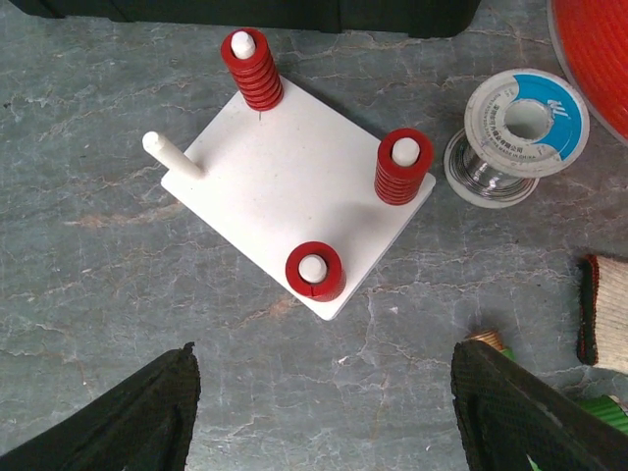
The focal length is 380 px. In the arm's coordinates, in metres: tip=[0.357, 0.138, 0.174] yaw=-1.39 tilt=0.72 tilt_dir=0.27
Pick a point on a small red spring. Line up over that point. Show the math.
Small red spring: pixel (324, 291)
Spot straight below the gripper: (338, 343)
Offset right in the image ≈ -0.005 m
Offset up in the image ≈ 0.028 m
Image right, in the arm's axes = (cos(yaw), sin(yaw)) = (cos(-1.39), sin(-1.39)) = (0.180, -0.984)
Image up, in the arm's axes = (-sin(yaw), cos(yaw)) = (0.984, 0.180)
Move = offset right × image right + offset up × image up = -0.005 × (0.180, -0.984) + 0.028 × (0.984, 0.180) = (0.027, 0.010) m
Target = tip + move = (0.357, 0.138) + (0.027, 0.010) = (0.384, 0.148) m
Length of the move = √(0.027² + 0.010²) = 0.029 m
Already lined up (within 0.02 m)? 0.029 ≥ 0.02, so no
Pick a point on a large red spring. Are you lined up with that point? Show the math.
Large red spring: pixel (256, 76)
Spot straight below the gripper: (338, 343)
Offset right in the image ≈ -0.046 m
Offset up in the image ≈ 0.164 m
Image right, in the arm's axes = (cos(yaw), sin(yaw)) = (cos(-1.39), sin(-1.39)) = (0.180, -0.984)
Image up, in the arm's axes = (-sin(yaw), cos(yaw)) = (0.984, 0.180)
Move = offset right × image right + offset up × image up = -0.046 × (0.180, -0.984) + 0.164 × (0.984, 0.180) = (0.153, 0.075) m
Target = tip + move = (0.357, 0.138) + (0.153, 0.075) = (0.510, 0.213) m
Length of the move = √(0.153² + 0.075²) = 0.170 m
Lined up (within 0.02 m)? 0.170 ≥ 0.02, so no
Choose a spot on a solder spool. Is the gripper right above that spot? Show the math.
Solder spool: pixel (524, 132)
Spot straight below the gripper: (338, 343)
Offset right in the image ≈ 0.107 m
Offset up in the image ≈ 0.114 m
Image right, in the arm's axes = (cos(yaw), sin(yaw)) = (cos(-1.39), sin(-1.39)) = (0.180, -0.984)
Image up, in the arm's axes = (-sin(yaw), cos(yaw)) = (0.984, 0.180)
Move = offset right × image right + offset up × image up = 0.107 × (0.180, -0.984) + 0.114 × (0.984, 0.180) = (0.131, -0.085) m
Target = tip + move = (0.357, 0.138) + (0.131, -0.085) = (0.488, 0.053) m
Length of the move = √(0.131² + (-0.085)²) = 0.156 m
Lined up (within 0.02 m)? 0.156 ≥ 0.02, so no
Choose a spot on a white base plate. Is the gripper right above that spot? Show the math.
White base plate: pixel (288, 181)
Spot straight below the gripper: (338, 343)
Offset right in the image ≈ -0.032 m
Offset up in the image ≈ 0.110 m
Image right, in the arm's axes = (cos(yaw), sin(yaw)) = (cos(-1.39), sin(-1.39)) = (0.180, -0.984)
Image up, in the arm's axes = (-sin(yaw), cos(yaw)) = (0.984, 0.180)
Move = offset right × image right + offset up × image up = -0.032 × (0.180, -0.984) + 0.110 × (0.984, 0.180) = (0.102, 0.051) m
Target = tip + move = (0.357, 0.138) + (0.102, 0.051) = (0.459, 0.189) m
Length of the move = √(0.102² + 0.051²) = 0.114 m
Lined up (within 0.02 m)? 0.114 ≥ 0.02, so no
